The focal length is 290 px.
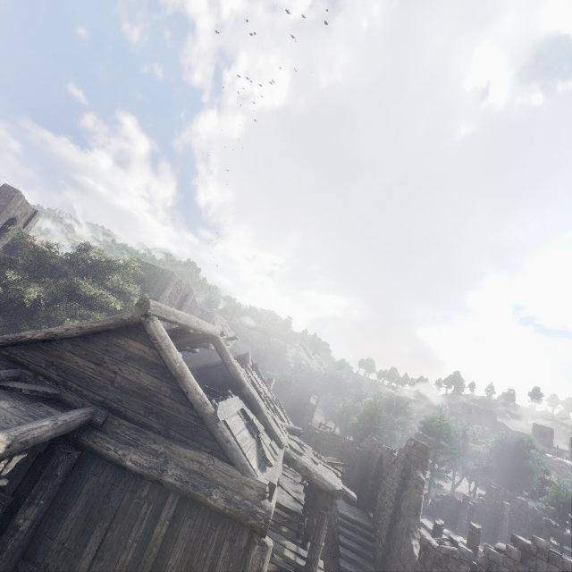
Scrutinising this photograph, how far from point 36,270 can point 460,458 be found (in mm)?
48516

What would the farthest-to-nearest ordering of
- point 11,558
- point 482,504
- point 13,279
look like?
point 482,504 > point 13,279 > point 11,558

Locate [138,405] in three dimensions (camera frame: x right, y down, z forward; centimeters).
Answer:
(-361, 293, 702)

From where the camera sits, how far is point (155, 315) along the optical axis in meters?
7.67

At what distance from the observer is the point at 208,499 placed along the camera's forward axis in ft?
20.1

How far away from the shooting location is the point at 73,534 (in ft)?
19.7

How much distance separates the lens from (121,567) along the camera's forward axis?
5762 millimetres

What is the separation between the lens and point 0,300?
671 inches

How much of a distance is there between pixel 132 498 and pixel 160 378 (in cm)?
249

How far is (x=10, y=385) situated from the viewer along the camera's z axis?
21.6 feet

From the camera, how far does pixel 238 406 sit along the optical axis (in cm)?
868

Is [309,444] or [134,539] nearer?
[134,539]

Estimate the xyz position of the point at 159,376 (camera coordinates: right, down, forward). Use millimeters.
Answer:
(-3170, 2274, 7168)

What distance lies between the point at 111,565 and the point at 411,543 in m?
14.5

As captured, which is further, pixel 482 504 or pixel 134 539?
pixel 482 504

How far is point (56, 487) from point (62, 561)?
4.46 feet

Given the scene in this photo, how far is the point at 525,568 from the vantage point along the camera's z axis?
11.4m

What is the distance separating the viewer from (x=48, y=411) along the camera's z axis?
6.39 metres

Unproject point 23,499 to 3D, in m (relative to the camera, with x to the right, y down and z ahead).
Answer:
(-5.71, 4.64, 6.23)

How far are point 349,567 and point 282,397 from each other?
2961cm

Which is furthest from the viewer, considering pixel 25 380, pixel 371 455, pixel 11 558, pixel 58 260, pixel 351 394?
pixel 351 394

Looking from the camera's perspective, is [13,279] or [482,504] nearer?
[13,279]

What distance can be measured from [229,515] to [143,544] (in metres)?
1.81
